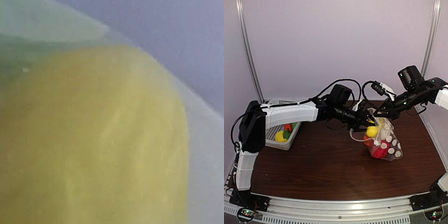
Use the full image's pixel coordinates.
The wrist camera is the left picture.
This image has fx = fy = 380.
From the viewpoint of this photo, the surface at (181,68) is 56.3 centimetres away.
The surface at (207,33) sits 52.1 centimetres from the camera.
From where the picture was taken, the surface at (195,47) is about 53.7 centimetres away.
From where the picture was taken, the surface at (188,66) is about 56.0 centimetres away.
